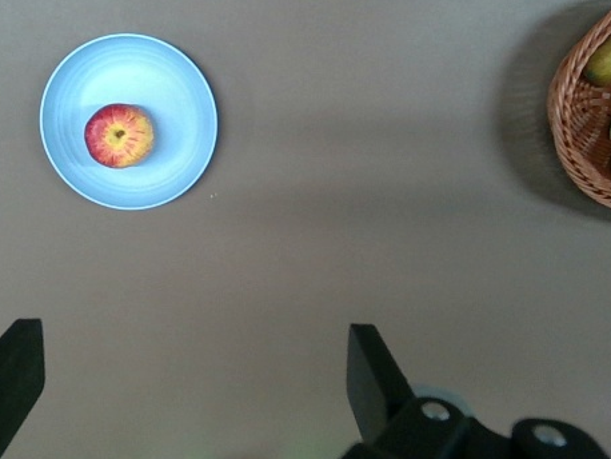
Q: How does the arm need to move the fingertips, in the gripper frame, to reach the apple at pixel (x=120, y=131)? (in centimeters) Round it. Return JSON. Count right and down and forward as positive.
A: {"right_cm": -11, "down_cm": -6, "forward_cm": 39}
